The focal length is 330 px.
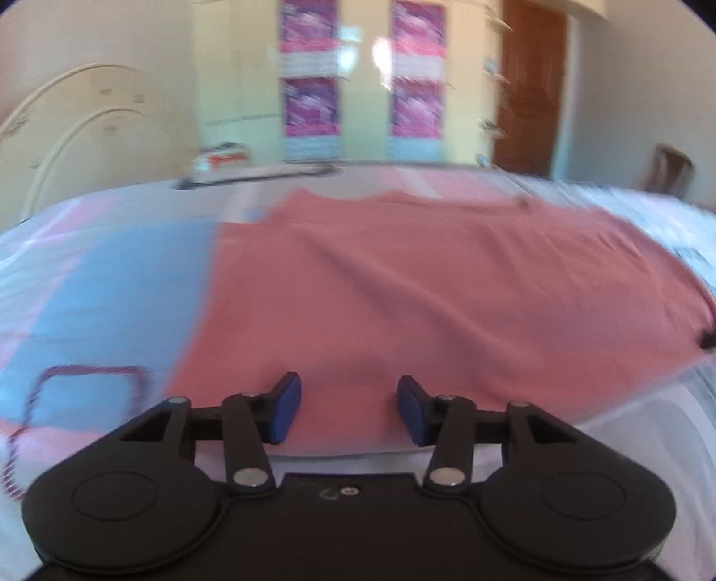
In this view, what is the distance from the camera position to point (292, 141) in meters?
2.136

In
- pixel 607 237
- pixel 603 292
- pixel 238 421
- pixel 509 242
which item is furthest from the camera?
pixel 607 237

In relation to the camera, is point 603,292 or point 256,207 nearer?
point 603,292

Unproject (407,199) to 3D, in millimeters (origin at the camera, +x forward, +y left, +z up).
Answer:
(354, -61, 117)

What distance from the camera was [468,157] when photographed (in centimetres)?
235.2

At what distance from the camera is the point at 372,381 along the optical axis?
15.7 centimetres

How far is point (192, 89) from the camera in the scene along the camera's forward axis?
1.679 m

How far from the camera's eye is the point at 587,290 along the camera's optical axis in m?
0.213

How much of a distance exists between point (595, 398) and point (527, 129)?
3.418m

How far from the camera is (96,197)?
0.411 meters

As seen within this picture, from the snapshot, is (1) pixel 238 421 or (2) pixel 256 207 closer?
(1) pixel 238 421

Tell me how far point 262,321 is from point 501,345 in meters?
0.137

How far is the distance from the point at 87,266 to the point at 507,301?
1.238ft

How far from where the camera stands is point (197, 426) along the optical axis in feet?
0.294

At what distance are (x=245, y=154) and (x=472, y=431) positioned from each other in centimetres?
238.2

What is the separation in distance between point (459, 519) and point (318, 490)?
0.028 meters

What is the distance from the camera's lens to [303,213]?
1.045 ft

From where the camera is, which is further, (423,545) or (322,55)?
(322,55)

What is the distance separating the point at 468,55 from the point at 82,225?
2.573 m

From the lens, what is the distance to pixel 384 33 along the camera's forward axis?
5.569 ft

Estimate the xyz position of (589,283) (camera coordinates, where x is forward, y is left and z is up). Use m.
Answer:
(0.220, -0.193, 0.017)

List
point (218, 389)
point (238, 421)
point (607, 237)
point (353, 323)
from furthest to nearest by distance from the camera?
point (607, 237) > point (353, 323) > point (218, 389) > point (238, 421)

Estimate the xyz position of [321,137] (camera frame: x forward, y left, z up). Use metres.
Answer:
(2.147, 0.218, 1.183)
